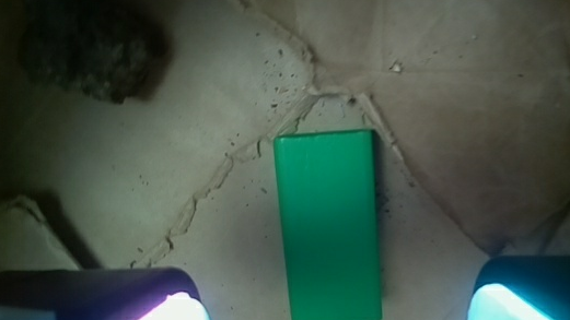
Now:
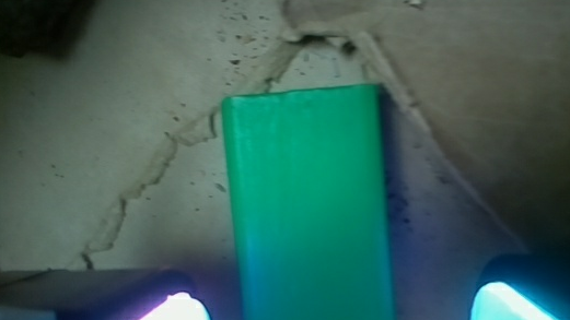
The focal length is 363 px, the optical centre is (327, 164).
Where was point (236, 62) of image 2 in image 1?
[275, 106]
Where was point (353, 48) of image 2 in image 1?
[355, 101]
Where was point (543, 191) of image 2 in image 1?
[474, 193]
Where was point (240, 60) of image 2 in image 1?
[277, 104]
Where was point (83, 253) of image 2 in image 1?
[166, 237]
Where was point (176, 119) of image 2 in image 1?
[232, 144]
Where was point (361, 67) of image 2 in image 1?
[361, 116]
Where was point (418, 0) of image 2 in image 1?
[398, 68]
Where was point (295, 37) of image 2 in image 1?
[317, 93]
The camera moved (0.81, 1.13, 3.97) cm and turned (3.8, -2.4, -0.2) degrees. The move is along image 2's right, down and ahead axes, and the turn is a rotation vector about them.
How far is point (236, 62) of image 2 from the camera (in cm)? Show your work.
Match in image 1: (275, 106)
Lens distortion: small
Without the rotation = (275, 106) rotated by (-3.8, 2.4, 0.2) degrees = (291, 131)
Shift in y = 131 - 62 = 69 px
Pixels from centre = 131 - 164 = -33 px
Depth = (focal length * move down - pixels from centre * move ahead) / shift = (363 * 1.13 - (-33) * 3.97) / 69 = (410.19 - (-131.01)) / 69 = 541.2 / 69 = 7.8 cm
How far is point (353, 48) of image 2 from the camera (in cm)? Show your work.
Match in image 1: (355, 101)
Lens distortion: small
Without the rotation = (355, 101) rotated by (-3.8, 2.4, 0.2) degrees = (370, 125)
Shift in y = 125 - 48 = 77 px
Pixels from centre = 125 - 164 = -39 px
Depth = (focal length * move down - pixels from centre * move ahead) / shift = (363 * 1.13 - (-39) * 3.97) / 77 = (410.19 - (-154.83)) / 77 = 565.02 / 77 = 7.3 cm
